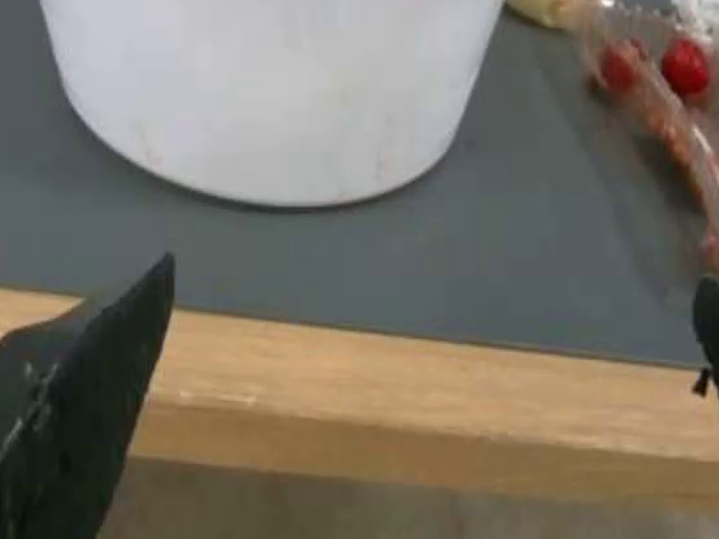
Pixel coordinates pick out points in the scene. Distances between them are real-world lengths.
Point (652, 224) and point (584, 363) sit about 0.094m from each other.
Between point (308, 513) and point (584, 363), the greater distance from the camera belongs to point (308, 513).
Relative to the camera, point (585, 474) sits at a depth of 0.206m.
Comparing point (122, 417) with point (360, 505), the nearer to the camera is point (122, 417).
Point (652, 224) sits 0.288m from the camera.
